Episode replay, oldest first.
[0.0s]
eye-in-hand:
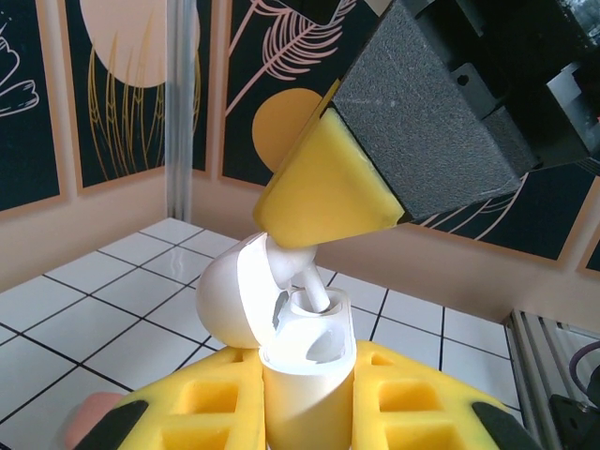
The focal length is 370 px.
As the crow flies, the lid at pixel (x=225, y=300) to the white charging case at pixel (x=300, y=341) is 2.3cm.
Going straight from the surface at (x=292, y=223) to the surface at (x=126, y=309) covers 50.5cm.
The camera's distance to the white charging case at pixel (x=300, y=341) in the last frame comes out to 8.6cm.
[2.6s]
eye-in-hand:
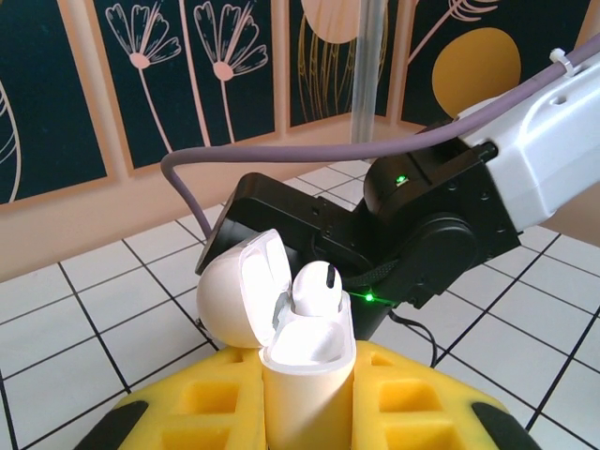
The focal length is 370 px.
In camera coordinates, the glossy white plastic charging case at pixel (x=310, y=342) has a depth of 8.6cm.
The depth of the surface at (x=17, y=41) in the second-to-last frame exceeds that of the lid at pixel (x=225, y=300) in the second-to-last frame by 40.2cm.
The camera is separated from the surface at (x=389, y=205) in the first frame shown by 9.3cm.
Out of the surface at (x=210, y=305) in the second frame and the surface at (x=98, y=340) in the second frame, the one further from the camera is the surface at (x=98, y=340) in the second frame.
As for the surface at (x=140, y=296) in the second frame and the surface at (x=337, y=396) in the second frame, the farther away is the surface at (x=140, y=296) in the second frame.
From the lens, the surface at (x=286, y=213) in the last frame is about 19.8cm away.
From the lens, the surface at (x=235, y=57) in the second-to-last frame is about 71.3cm away.
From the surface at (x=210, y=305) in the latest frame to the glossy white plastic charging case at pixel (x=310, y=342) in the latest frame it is 2.5cm.
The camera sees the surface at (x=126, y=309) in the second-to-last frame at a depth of 53.0cm.
